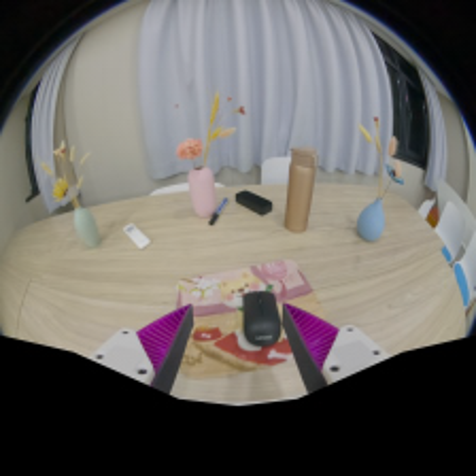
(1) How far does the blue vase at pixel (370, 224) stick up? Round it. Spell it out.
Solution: eleven centimetres
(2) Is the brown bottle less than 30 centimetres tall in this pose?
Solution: yes
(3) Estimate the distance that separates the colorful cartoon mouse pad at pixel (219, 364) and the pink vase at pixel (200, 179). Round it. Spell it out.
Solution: forty-two centimetres
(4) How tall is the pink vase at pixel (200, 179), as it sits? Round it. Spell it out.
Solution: fourteen centimetres
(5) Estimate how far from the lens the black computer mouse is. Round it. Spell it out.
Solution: twenty-five centimetres
